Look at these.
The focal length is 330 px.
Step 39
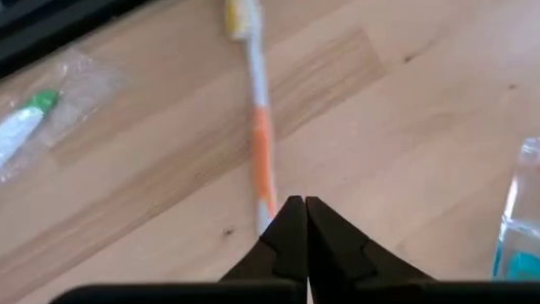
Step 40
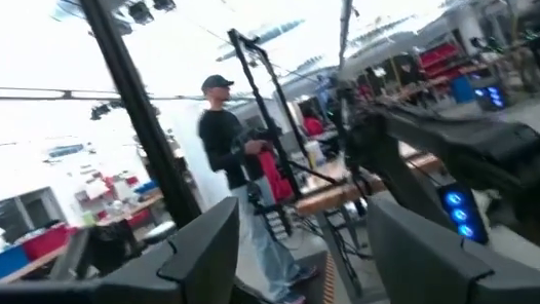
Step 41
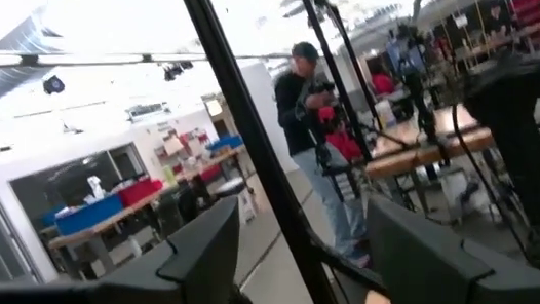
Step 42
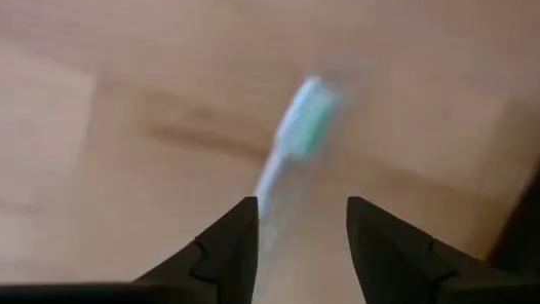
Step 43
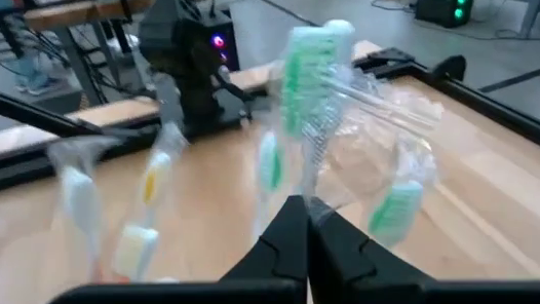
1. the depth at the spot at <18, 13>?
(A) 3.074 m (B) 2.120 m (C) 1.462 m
(C)
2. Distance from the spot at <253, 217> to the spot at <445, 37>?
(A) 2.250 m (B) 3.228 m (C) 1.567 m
(B)
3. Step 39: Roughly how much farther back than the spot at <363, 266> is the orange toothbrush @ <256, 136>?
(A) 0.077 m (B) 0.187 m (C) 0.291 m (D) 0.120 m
(D)
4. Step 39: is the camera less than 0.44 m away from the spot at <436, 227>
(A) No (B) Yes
(B)
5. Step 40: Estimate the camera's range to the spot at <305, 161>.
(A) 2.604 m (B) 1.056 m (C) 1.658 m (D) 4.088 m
(A)
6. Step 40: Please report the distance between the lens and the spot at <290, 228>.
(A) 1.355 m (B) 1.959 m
(B)
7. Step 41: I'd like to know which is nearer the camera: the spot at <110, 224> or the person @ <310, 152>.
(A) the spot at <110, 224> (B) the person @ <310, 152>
(B)
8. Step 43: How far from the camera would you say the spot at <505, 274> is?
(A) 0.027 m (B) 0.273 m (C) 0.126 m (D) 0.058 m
(B)
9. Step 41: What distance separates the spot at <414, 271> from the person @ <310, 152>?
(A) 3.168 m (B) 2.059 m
(B)
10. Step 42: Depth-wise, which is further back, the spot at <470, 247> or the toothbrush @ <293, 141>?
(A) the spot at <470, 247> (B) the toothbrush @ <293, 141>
(A)
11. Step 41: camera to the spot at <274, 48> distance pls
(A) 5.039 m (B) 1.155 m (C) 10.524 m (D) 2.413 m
(A)
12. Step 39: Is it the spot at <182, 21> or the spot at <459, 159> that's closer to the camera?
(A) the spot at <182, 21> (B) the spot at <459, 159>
(A)
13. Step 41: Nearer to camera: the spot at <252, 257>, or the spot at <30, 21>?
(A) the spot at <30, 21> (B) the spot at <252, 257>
(A)
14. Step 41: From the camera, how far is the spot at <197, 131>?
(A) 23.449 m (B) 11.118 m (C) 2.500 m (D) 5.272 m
(D)
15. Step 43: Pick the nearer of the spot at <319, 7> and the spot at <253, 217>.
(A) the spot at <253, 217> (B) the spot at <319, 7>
(A)
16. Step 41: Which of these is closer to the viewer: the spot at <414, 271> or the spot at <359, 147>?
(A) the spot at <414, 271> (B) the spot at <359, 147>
(A)
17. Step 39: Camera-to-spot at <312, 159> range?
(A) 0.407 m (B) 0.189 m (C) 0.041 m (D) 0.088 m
(B)
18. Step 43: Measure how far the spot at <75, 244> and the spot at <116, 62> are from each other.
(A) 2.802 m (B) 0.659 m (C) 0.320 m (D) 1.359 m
(A)
